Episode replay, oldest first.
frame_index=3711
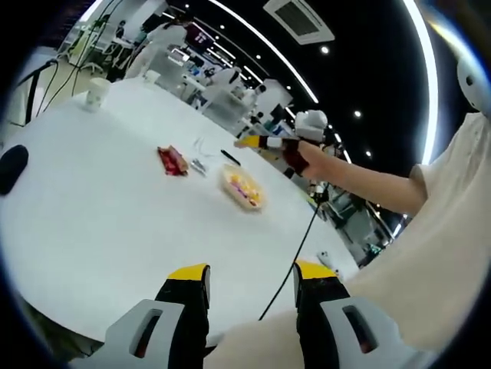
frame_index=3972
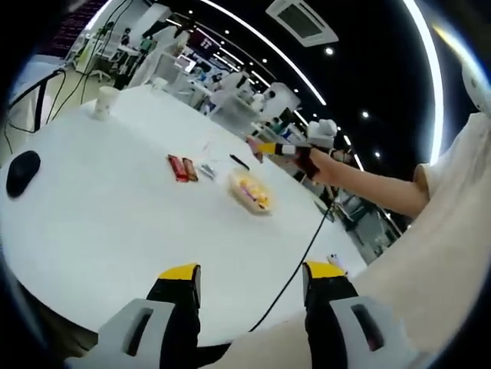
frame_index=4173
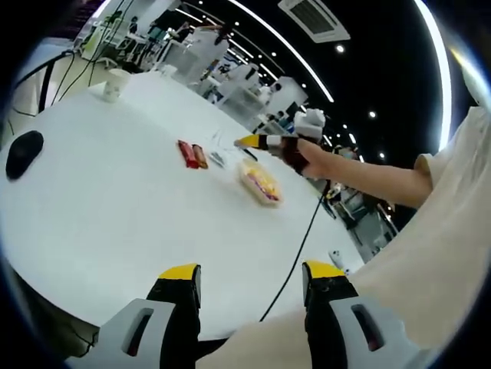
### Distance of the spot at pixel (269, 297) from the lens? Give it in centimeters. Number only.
27.1

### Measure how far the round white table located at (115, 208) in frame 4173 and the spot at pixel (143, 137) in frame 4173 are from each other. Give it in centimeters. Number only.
21.0

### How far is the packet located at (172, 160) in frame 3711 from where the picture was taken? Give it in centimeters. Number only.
38.0

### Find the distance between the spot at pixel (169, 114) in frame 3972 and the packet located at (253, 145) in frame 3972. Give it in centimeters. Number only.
50.0

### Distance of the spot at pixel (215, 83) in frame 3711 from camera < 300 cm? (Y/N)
Y

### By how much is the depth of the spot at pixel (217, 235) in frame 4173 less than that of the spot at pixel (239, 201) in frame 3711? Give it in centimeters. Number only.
20.9

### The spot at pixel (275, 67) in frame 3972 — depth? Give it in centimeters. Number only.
435.7

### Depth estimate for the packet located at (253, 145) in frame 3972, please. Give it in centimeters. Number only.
42.0

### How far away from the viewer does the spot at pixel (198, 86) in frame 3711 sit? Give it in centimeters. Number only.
230.5

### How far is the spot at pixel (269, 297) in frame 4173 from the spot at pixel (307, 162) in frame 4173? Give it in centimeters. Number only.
30.3

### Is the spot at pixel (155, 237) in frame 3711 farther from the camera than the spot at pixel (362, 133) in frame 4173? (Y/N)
N

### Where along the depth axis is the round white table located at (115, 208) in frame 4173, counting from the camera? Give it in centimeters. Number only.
17.7

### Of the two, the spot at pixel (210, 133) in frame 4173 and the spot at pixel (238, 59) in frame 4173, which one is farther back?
spot at pixel (238, 59) in frame 4173

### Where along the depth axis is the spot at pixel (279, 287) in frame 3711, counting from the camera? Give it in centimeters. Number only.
35.3

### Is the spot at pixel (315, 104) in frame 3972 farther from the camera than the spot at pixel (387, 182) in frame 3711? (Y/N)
Y

